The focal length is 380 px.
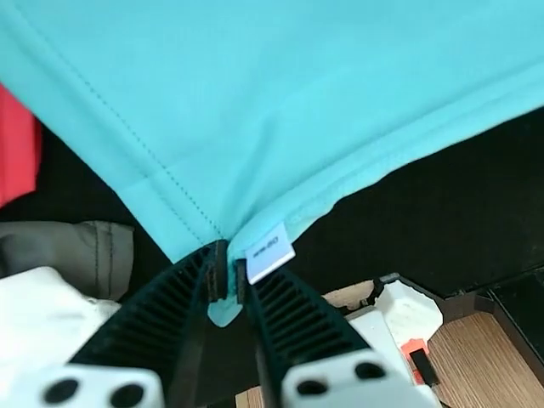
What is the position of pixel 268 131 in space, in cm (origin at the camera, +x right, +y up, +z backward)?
(-0.1, 2.9, -15.5)

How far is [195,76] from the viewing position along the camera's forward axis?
14.1cm

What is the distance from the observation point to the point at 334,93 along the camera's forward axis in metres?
0.16

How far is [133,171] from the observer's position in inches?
5.99

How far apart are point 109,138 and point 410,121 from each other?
0.406ft

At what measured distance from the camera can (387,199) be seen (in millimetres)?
203

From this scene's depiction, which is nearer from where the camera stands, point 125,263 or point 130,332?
point 130,332

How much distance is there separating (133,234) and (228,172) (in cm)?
6.1

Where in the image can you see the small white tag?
[268,249]

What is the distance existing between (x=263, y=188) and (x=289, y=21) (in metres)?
0.06

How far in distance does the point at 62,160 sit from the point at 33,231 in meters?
0.03

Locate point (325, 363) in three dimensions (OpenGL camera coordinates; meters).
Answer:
(0.011, -0.033, -0.078)

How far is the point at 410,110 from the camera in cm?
16.6

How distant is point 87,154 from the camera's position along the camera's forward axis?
0.15 meters

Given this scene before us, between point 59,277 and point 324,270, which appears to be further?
point 324,270

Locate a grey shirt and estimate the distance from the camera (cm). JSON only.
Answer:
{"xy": [81, 246], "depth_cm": 16.8}

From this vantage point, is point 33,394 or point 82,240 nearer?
point 33,394

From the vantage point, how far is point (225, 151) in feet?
0.51

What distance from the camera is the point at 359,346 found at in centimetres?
8.5
